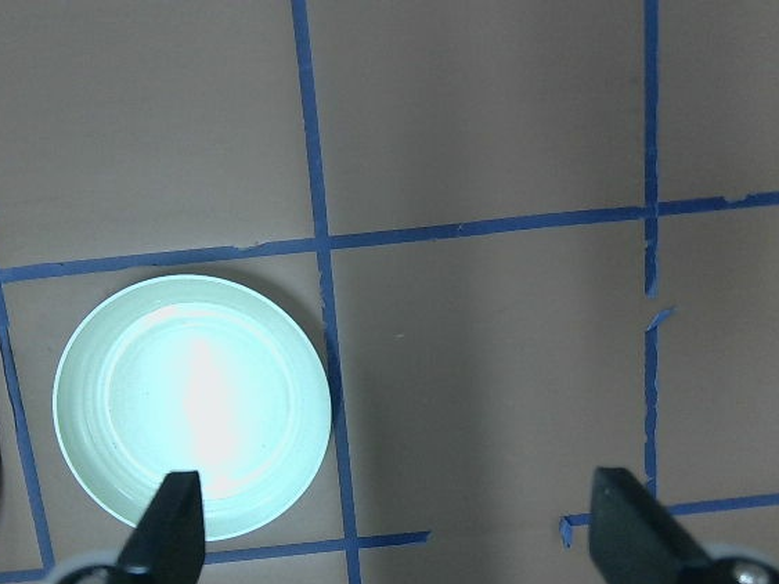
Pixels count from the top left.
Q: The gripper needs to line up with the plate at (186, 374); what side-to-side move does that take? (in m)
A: From here, 0.137 meters to the left.
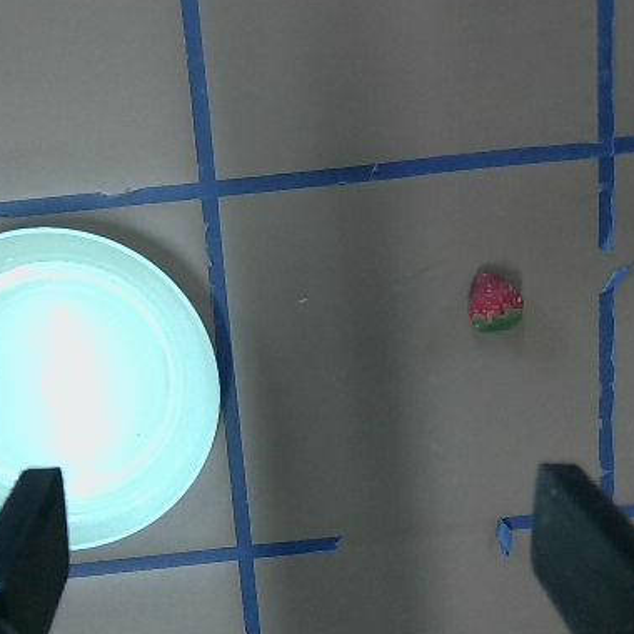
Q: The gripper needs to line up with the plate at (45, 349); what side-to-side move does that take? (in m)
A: From here, 0.137 meters to the left.
